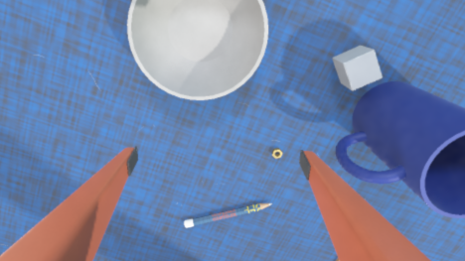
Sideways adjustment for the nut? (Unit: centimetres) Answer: Approximately 6.2 cm right.
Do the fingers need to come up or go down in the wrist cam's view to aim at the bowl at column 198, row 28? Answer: It's up.
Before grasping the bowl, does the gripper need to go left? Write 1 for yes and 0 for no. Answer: 1
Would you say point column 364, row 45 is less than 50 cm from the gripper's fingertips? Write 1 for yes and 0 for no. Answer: 1
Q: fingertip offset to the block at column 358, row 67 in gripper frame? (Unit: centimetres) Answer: It needs 12.3 cm right, 1.2 cm up and 12.9 cm forward.
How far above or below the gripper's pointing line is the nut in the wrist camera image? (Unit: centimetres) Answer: Jog 9.2 cm down.
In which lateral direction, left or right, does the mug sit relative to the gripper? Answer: I'm going with right.
